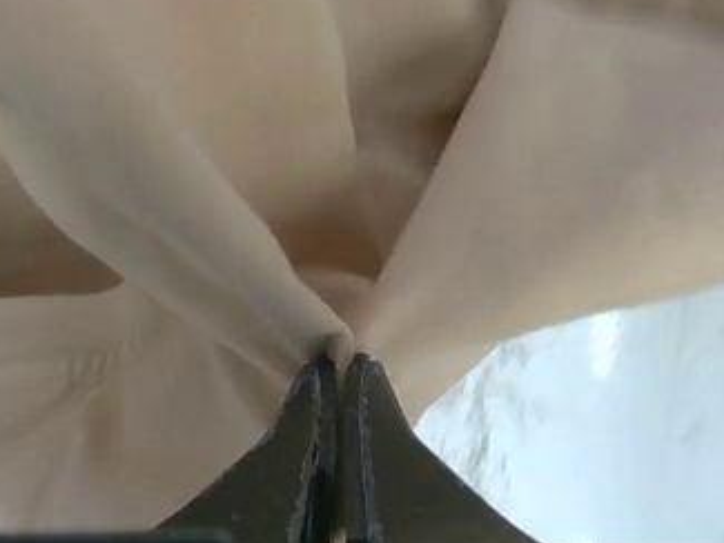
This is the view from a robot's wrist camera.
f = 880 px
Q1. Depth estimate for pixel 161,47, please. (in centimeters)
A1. 27.7

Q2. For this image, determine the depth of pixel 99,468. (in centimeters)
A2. 29.7

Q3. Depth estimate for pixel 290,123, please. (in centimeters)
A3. 30.6

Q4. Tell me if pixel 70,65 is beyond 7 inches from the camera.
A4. Yep.

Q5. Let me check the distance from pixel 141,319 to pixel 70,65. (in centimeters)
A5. 9.1

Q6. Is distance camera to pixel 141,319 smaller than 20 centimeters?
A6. Nope.

